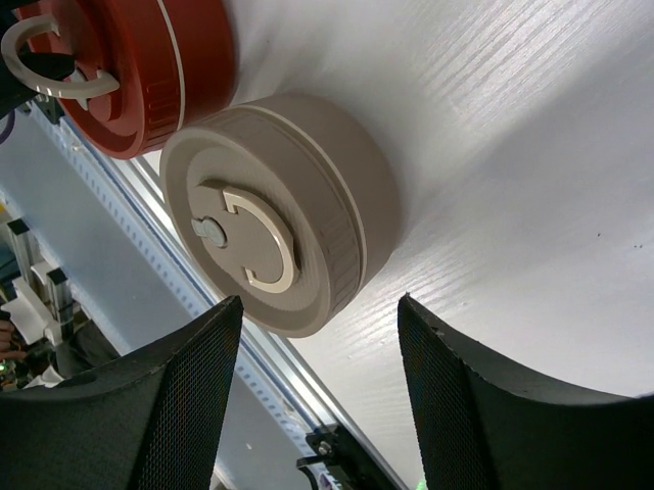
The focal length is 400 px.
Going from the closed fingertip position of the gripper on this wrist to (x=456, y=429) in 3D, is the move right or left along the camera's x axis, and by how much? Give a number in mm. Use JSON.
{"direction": "right", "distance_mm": 31}

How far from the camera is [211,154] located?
0.180 m

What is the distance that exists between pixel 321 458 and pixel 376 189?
1.014 ft

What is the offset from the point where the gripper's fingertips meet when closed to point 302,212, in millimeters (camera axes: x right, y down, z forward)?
(-5, -34, 2)

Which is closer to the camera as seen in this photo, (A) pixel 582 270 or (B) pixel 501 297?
(A) pixel 582 270

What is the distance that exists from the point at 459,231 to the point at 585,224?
0.051 metres

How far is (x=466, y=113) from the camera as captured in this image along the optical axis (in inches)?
6.27

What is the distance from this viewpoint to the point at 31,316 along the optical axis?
1.011m

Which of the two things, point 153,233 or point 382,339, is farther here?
point 153,233

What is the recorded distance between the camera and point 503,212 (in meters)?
0.170

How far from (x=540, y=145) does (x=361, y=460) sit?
1.055 feet

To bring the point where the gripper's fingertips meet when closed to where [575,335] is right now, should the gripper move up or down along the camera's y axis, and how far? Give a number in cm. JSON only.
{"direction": "down", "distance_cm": 1.9}

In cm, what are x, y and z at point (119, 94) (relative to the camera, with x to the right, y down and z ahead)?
(-10.9, -8.1, 20.9)

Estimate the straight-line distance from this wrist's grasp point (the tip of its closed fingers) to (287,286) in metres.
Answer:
0.041

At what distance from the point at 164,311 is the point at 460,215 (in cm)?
43.0

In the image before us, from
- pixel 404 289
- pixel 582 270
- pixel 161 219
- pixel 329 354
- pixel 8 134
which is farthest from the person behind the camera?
pixel 8 134

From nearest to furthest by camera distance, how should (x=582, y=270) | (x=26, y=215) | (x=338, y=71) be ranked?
(x=582, y=270) → (x=338, y=71) → (x=26, y=215)

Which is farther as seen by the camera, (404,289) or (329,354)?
(329,354)

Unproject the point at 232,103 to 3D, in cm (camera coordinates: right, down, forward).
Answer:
(-5.7, -8.8, 24.2)

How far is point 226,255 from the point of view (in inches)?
8.32

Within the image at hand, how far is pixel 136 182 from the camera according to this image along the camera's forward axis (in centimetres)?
38.1

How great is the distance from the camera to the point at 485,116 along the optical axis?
15.5 cm

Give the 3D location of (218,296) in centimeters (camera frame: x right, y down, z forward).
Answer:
(-10.7, 4.7, 39.4)

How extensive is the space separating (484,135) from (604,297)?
82 millimetres

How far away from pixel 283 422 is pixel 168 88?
1.196 ft

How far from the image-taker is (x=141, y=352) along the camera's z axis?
9.4cm

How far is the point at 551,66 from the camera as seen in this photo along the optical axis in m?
0.134
